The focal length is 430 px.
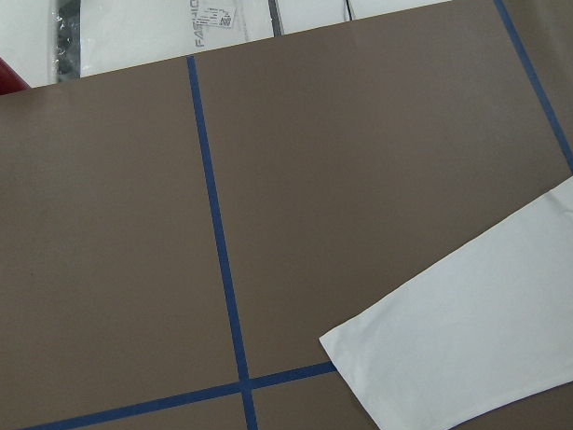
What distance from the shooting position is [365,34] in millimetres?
552

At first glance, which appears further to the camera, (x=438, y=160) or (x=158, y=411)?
(x=438, y=160)

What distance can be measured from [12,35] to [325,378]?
27.92 inches

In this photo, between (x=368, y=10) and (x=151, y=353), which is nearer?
(x=151, y=353)

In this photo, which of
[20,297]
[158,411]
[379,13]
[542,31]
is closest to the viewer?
[158,411]

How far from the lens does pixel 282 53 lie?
1.800 ft

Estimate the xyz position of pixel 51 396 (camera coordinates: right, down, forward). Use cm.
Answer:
(-23.8, 18.4, 43.4)

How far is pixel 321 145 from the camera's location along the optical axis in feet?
1.67

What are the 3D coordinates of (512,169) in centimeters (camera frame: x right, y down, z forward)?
(25.4, -5.1, 48.7)

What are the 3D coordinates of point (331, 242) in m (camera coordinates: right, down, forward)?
(0.049, 0.030, 0.471)

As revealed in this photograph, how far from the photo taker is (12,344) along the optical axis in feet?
1.48

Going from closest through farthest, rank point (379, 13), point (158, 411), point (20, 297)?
point (158, 411) → point (20, 297) → point (379, 13)

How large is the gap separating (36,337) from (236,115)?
32.9 centimetres

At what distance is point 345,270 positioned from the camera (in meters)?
0.46

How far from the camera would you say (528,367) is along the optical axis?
42.4 centimetres

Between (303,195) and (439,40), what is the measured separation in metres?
0.27

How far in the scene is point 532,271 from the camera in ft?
1.48

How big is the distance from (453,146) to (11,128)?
0.53 metres

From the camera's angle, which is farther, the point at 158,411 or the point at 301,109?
the point at 301,109

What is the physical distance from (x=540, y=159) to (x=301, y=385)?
363 millimetres

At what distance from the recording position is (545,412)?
1.347ft

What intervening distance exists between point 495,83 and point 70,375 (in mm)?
577

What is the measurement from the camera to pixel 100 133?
0.53 m
